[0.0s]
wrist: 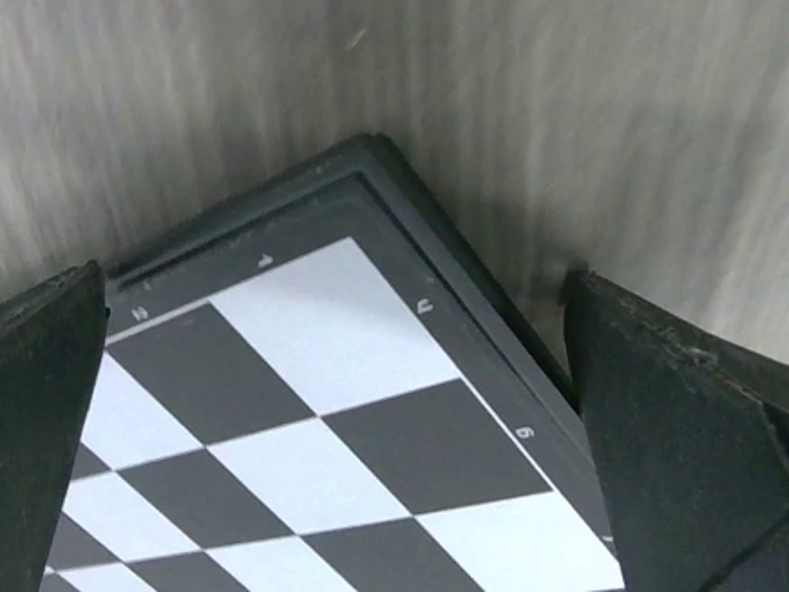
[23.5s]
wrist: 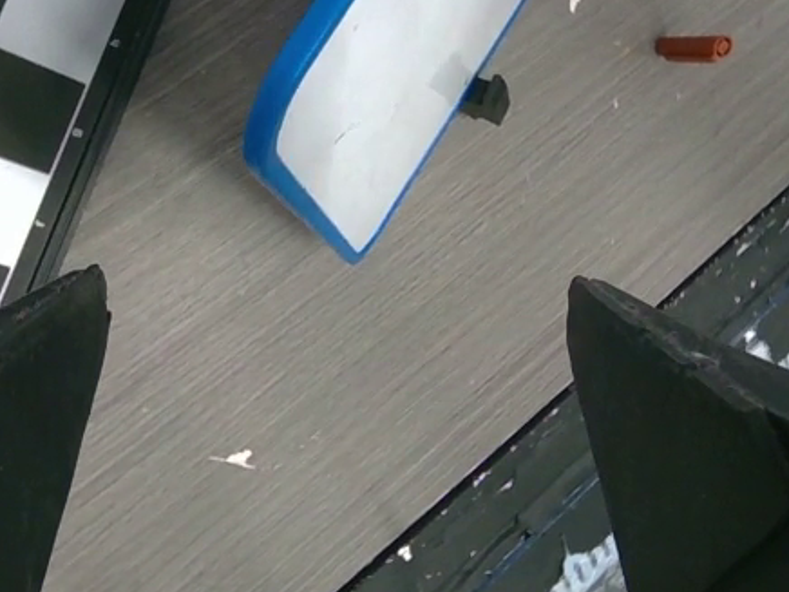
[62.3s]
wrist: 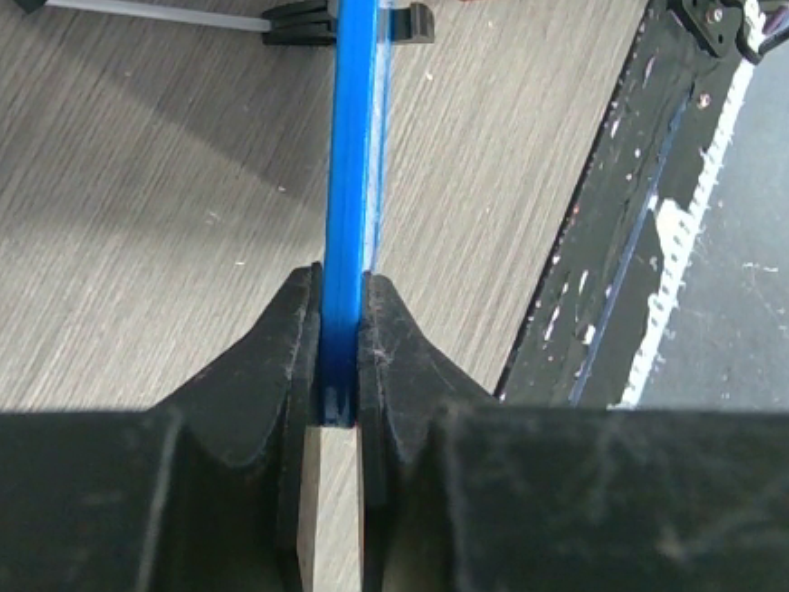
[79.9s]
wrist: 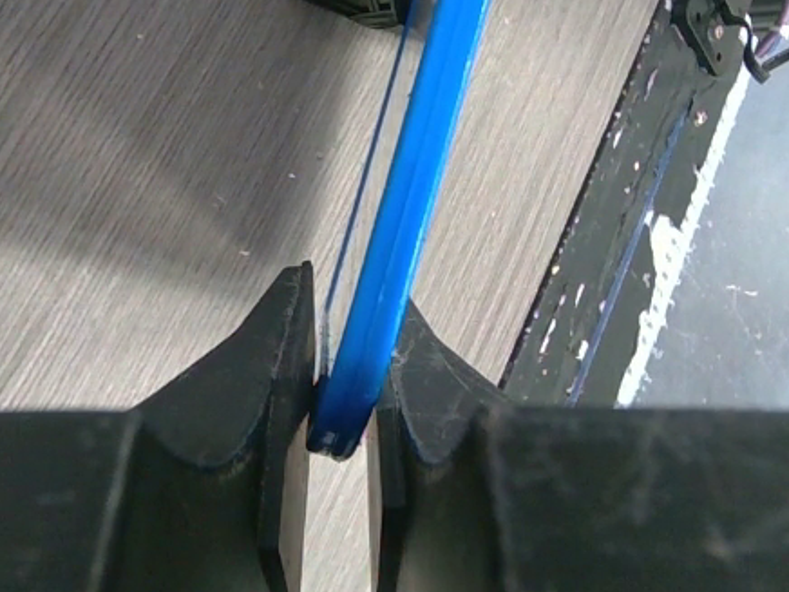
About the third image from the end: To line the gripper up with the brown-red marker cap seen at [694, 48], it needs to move 187 mm right.
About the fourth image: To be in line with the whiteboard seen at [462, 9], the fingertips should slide 15 mm right.
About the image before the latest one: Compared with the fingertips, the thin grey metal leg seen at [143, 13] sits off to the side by 70 mm left.
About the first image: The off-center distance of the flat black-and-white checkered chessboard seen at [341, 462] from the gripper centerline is 1 mm right.
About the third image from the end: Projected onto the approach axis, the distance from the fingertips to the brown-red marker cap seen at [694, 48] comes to 243 mm.
